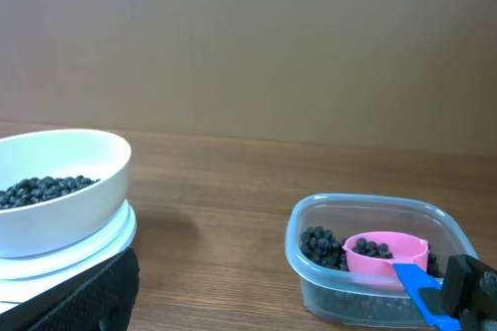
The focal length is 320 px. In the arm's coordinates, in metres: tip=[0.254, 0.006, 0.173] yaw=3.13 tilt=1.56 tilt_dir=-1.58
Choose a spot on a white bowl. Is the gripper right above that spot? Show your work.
White bowl: at (27, 230)
Where the gripper would land: below the picture
Gap right in the picture: about -0.210 m
Gap up in the picture: about 0.131 m
Picture right, in the arm's axes = (cos(yaw), sin(yaw)) = (cos(3.13), sin(3.13)) = (-1.000, 0.012)
Picture up, in the arm's axes = (-sin(yaw), cos(yaw)) = (-0.012, -1.000)
Move = gap right * picture right + gap up * picture up = -0.210 * (-1.000, 0.012) + 0.131 * (-0.012, -1.000) = (0.208, -0.134) m
Goal = tip + move = (0.254, 0.006) + (0.208, -0.134) = (0.462, -0.128) m
Distance to move = sqrt(0.208^2 + (-0.134)^2) = 0.247 m
Lined up (within 0.02 m)? 0.247 >= 0.02, so no
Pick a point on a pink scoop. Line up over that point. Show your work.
Pink scoop: at (406, 246)
Where the gripper would land: below the picture
Gap right in the picture: about 0.116 m
Gap up in the picture: about 0.177 m
Picture right, in the arm's axes = (cos(yaw), sin(yaw)) = (cos(3.13), sin(3.13)) = (-1.000, 0.012)
Picture up, in the arm's axes = (-sin(yaw), cos(yaw)) = (-0.012, -1.000)
Move = gap right * picture right + gap up * picture up = 0.116 * (-1.000, 0.012) + 0.177 * (-0.012, -1.000) = (-0.118, -0.176) m
Goal = tip + move = (0.254, 0.006) + (-0.118, -0.176) = (0.136, -0.170) m
Distance to move = sqrt((-0.118)^2 + (-0.176)^2) = 0.212 m
Already lined up (within 0.02 m)? 0.212 >= 0.02, so no
